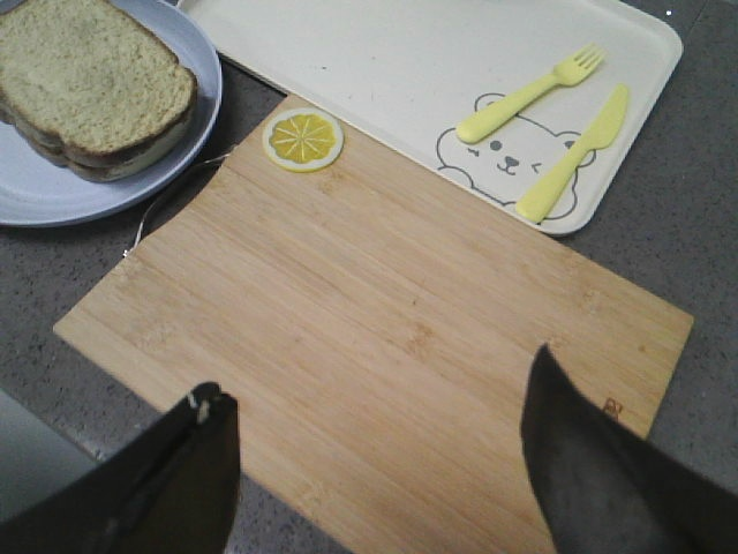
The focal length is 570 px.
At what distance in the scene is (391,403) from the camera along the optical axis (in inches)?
13.28

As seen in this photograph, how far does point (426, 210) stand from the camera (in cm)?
40.0

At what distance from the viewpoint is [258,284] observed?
1.203 ft

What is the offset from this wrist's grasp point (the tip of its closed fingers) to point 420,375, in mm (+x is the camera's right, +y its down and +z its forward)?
(30, 36, 229)

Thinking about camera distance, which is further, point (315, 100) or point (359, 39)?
point (359, 39)

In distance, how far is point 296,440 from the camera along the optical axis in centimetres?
32.5

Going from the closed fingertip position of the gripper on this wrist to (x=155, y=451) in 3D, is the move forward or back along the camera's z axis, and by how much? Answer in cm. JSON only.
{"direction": "back", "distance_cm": 3.1}

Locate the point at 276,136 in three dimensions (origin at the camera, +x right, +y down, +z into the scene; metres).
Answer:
(-0.065, -0.093, 0.415)

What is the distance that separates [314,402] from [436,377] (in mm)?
75

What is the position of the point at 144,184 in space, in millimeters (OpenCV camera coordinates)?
(-156, -56, 404)

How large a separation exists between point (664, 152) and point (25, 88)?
0.471 meters

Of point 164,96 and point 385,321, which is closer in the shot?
point 385,321

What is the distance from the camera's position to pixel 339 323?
358mm

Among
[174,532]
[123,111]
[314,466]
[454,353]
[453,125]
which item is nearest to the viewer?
[174,532]

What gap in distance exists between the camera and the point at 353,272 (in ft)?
1.228

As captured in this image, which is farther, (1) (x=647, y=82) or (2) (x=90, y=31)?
(1) (x=647, y=82)

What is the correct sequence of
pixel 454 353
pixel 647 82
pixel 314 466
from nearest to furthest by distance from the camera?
pixel 314 466
pixel 454 353
pixel 647 82

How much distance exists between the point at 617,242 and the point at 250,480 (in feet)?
0.988

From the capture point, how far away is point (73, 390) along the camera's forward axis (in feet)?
1.129

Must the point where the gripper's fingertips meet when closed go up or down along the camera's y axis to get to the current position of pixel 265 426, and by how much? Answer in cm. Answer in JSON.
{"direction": "down", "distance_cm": 6.2}

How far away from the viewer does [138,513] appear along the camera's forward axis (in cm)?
7.3

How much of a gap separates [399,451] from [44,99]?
31.4 centimetres

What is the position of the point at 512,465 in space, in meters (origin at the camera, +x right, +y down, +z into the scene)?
(0.084, 0.115, 0.325)

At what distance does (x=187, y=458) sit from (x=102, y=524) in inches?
0.87

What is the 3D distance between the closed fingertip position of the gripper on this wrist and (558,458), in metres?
0.036

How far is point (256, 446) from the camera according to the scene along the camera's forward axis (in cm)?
32.3

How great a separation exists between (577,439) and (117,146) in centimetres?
35.6
